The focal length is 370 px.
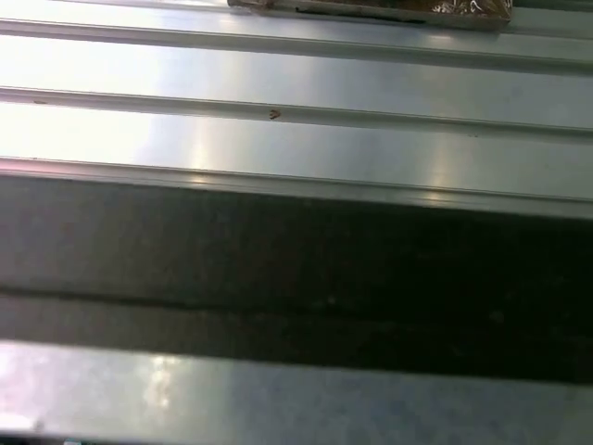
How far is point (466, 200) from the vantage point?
205 mm

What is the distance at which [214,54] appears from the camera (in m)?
0.210

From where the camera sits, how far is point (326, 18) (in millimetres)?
210

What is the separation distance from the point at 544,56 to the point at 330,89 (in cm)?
12.4

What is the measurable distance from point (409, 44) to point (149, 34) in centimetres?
15.0

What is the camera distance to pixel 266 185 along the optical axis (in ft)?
0.679

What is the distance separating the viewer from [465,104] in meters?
0.207

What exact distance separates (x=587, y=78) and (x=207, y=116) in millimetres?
219

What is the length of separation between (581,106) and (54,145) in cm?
29.9

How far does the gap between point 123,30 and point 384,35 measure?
152mm

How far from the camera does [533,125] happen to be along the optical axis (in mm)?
205

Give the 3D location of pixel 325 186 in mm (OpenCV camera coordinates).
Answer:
(18, -22, 207)

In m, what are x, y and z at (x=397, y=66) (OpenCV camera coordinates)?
(0.059, -0.091, 0.209)

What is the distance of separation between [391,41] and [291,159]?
90 millimetres

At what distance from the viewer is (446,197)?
0.672 feet

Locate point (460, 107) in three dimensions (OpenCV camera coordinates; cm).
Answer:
(9.4, -6.8, 20.7)

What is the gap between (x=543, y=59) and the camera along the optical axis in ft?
0.679

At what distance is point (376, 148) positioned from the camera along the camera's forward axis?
20.8 centimetres
